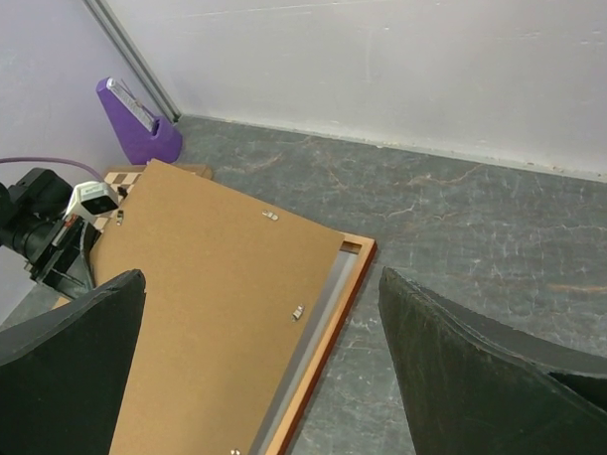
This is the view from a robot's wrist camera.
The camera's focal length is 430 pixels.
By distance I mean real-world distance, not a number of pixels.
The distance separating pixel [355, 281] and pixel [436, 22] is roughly 340 mm.
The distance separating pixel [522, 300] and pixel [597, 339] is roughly 76 mm.
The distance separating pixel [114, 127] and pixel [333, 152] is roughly 454 mm.
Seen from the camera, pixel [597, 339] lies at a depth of 468 mm.
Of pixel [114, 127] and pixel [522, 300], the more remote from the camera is pixel [114, 127].
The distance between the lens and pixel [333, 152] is 761 mm.
